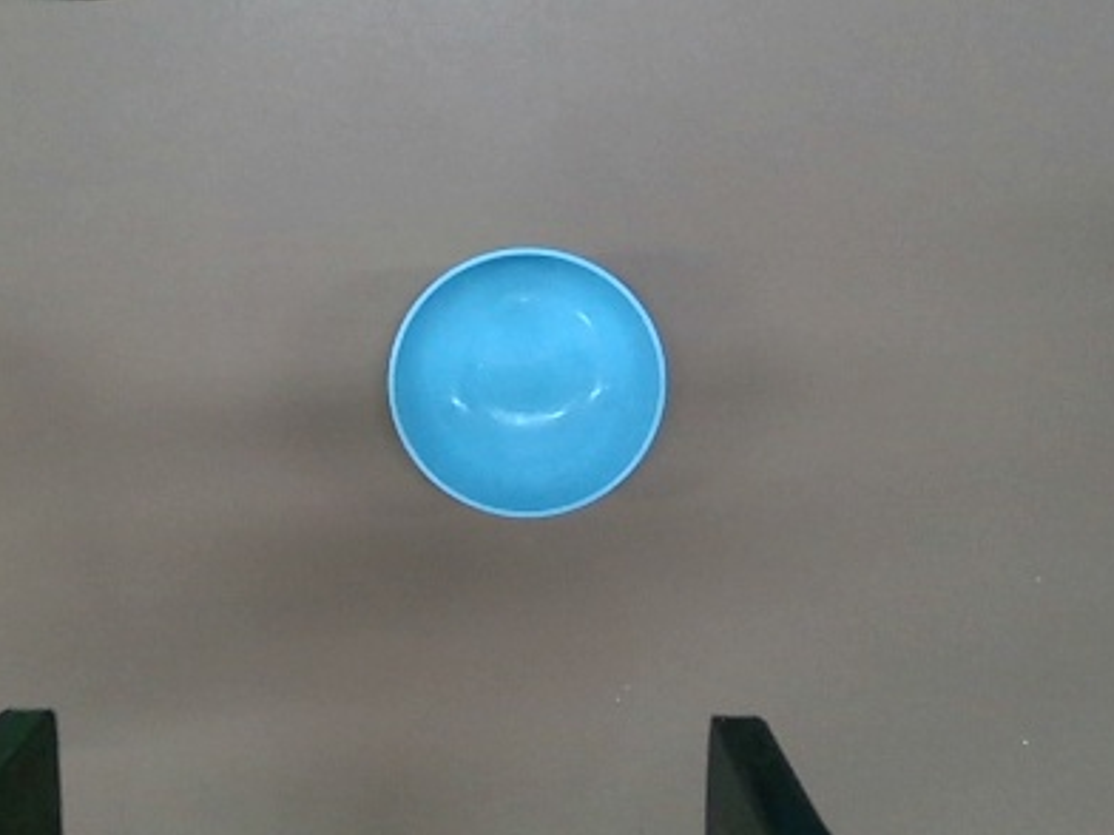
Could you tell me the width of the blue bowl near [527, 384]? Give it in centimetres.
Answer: 14 cm
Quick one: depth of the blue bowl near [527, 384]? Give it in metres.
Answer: 0.57 m
